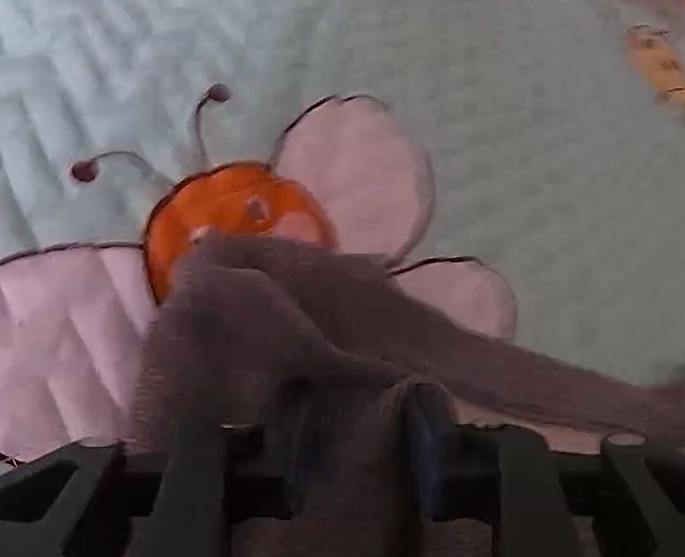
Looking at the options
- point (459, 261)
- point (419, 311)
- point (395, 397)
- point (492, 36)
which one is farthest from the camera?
point (492, 36)

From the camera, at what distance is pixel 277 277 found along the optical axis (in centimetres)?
16.4

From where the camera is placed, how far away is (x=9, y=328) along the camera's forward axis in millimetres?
146

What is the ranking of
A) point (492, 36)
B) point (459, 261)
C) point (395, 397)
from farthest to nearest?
point (492, 36)
point (459, 261)
point (395, 397)

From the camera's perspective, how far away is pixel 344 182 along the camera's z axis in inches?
8.63

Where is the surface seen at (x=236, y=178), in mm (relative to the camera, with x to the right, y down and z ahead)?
(-34, -32, 200)

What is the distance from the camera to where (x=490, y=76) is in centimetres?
29.8

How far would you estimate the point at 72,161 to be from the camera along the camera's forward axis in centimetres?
17.9

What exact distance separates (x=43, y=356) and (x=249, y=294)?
5.5cm

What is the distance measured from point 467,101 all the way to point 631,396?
14.9cm

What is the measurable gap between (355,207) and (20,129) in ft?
0.372

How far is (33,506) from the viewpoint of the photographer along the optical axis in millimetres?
76

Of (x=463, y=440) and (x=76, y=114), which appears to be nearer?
(x=463, y=440)

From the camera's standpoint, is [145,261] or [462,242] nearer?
[145,261]

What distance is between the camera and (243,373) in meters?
0.148

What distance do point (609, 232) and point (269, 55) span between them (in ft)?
0.542

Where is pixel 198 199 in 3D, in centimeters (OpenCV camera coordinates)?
(-4.4, -2.4, 19.0)

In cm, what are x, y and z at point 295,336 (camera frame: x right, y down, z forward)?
(-1.1, 1.4, 14.9)

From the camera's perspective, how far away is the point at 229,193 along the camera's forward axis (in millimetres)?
196

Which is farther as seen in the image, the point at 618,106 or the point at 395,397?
the point at 618,106

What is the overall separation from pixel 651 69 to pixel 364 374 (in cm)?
37.4

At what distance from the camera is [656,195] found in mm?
302
